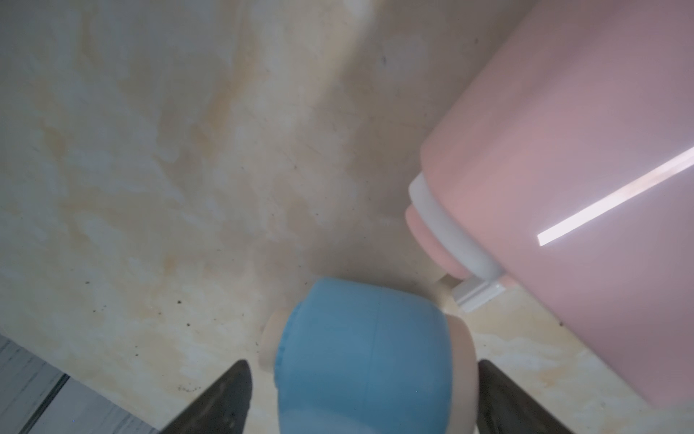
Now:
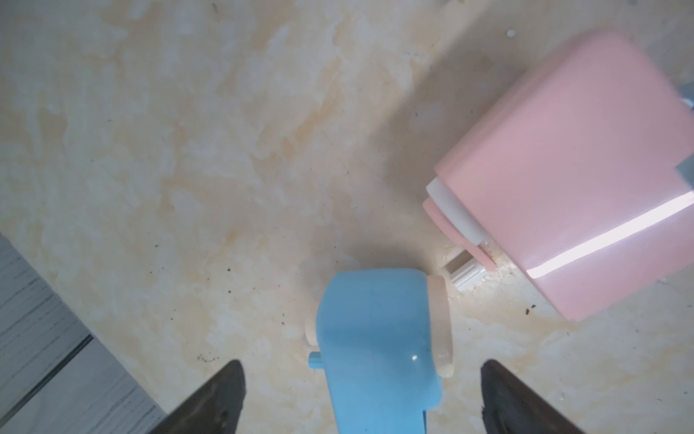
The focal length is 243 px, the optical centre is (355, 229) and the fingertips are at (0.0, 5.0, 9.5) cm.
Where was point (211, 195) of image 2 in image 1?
[127, 218]
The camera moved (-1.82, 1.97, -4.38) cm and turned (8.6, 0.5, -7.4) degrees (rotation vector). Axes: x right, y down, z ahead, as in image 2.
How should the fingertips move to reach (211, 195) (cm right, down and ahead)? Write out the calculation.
Same point in image 1: (127, 218)
Lens distortion: small
Without the rotation = (127, 218) rotated by (-8.6, -0.5, 7.4) degrees = (125, 225)
Parallax in x = 125 - 211 = -86 px
Pixels from centre = 125 - 355 = -230 px
Depth = (focal length * move right - pixels from centre * move ahead) / parallax = (243 * (-1.82) - (-230) * (-4.38)) / (-86) = (-442.26 - 1007.4) / (-86) = -1449.66 / (-86) = 16.9 cm
Right of the camera ≈ -10.0 cm
Down from the camera ≈ -2.2 cm
Offset = (right, down, depth) - fingertips = (-10.0, -2.2, 16.9) - (0.0, 5.0, 9.5) = (-10.0, -7.2, 7.4) cm
Would the fingertips close on that exact spot? no
